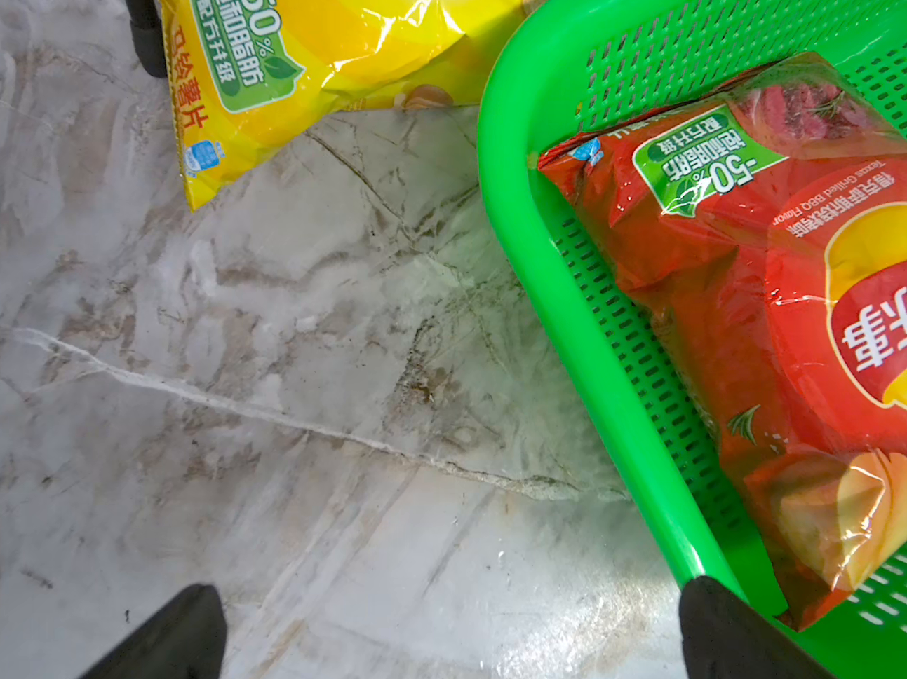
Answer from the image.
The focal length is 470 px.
> Give the horizontal offset in the image from the fingertips to the orange-red chip bag at (841,336). Answer in millimeters. Roughly is fine. Reply in plain English.
In the left-right direction, the orange-red chip bag at (841,336) is displaced from the claw by 139 mm to the right.
> Is the arm lined up on the bright green perforated plastic basket at (576,307), give or take 30 mm?
No
> Looking at the gripper, is the yellow chip bag at (352,8) off to its left or its right? Reply in plain English.
The yellow chip bag at (352,8) is positioned to the gripper's left.
> In the approach direction, what's the distance between the fingertips and the orange-red chip bag at (841,336) (millimeters)? Roughly is fine. Reply in plain English.
The approach depth from the fingertips to the orange-red chip bag at (841,336) is about 87 mm.
